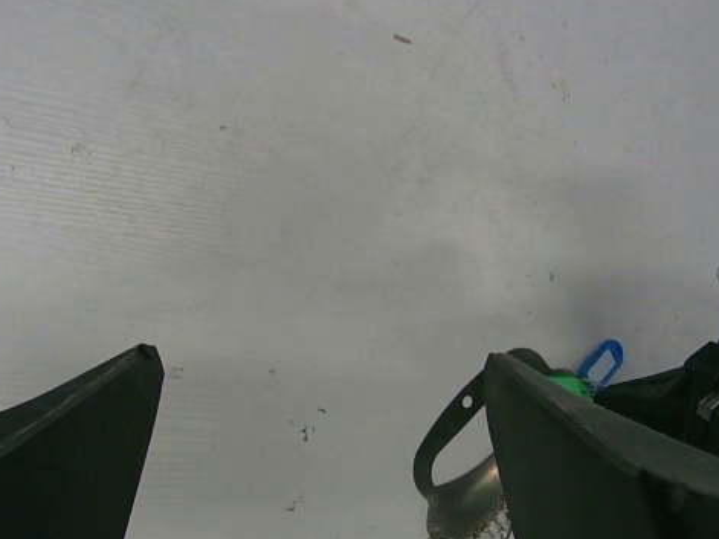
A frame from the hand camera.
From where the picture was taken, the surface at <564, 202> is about 41.6 centimetres away.
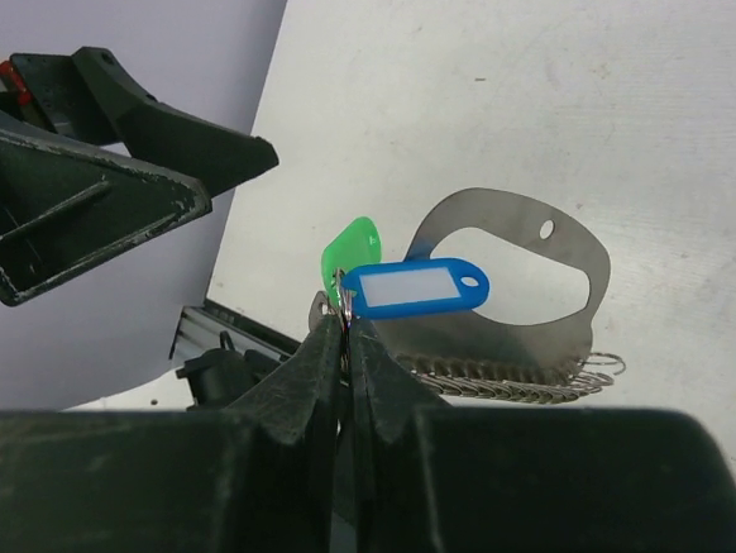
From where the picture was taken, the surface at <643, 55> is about 43.2 centimetres away.
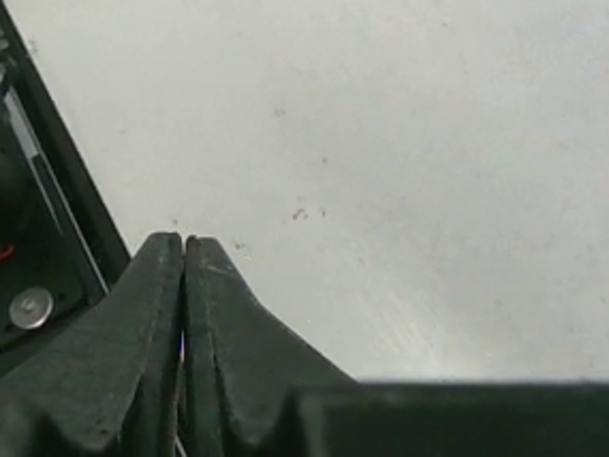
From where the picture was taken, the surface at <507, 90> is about 55.7 centimetres away.
